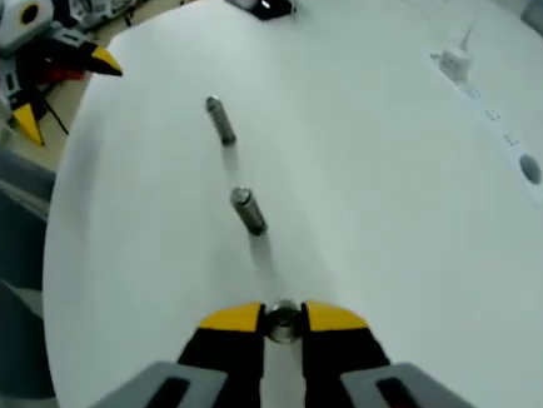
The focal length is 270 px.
the surface at (393, 220) compared to the surface at (168, 80), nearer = surface at (393, 220)
distance the surface at (168, 80) to the surface at (277, 366) (meters) = 0.377
depth reading for the surface at (392, 86) (meters) = 0.268
the surface at (362, 219) depth from viewpoint (meters) = 0.205
the surface at (484, 269) camera depth (meters) = 0.165
